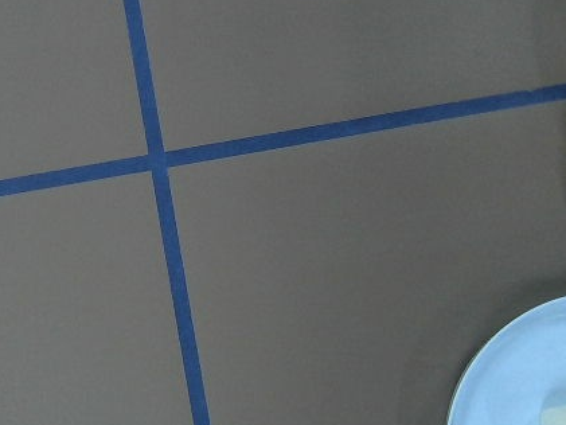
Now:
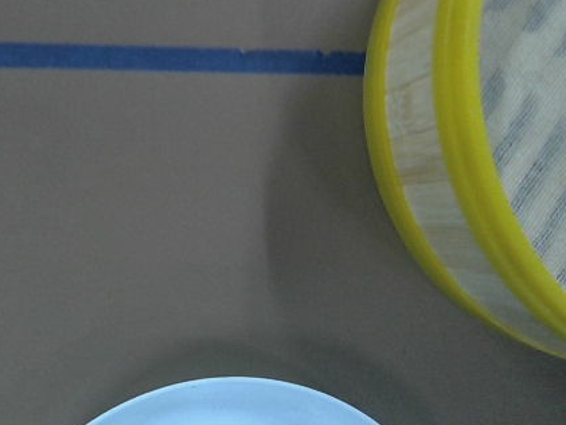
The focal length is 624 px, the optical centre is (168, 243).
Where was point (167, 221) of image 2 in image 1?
[502, 205]
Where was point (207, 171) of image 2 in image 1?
[522, 170]
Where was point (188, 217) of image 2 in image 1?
[516, 201]
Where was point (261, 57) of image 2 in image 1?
[543, 92]
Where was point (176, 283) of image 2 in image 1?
[515, 244]
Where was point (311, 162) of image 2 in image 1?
out of view
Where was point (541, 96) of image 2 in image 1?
out of view
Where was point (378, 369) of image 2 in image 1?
out of view
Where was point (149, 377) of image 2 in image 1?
[509, 306]
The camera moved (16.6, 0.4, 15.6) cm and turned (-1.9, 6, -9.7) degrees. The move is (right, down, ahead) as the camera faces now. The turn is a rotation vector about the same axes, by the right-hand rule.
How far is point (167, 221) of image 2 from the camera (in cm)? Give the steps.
In image 1: (502, 205)
Lens distortion: small
With the camera's turn undone = (502, 205) rotated by (1.9, -6, 9.7) degrees = (426, 235)
Disparity in x = 426 - 167 = 259 px
Pixels from centre = 426 - 168 = 258 px
Depth = (focal length * move right - pixels from centre * move ahead) / disparity = (624 * 16.6 - 258 * 15.6) / 259 = (10358.4 - 4024.8) / 259 = 6333.6 / 259 = 24.5 cm
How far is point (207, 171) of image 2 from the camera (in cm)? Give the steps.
In image 1: (522, 170)
Lens distortion: small
With the camera's turn undone = (522, 170) rotated by (1.9, -6, 9.7) degrees = (450, 206)
Disparity in x = 450 - 207 = 243 px
Pixels from centre = 450 - 168 = 282 px
Depth = (focal length * move right - pixels from centre * move ahead) / disparity = (624 * 16.6 - 282 * 15.6) / 243 = (10358.4 - 4399.2) / 243 = 5959.2 / 243 = 24.5 cm
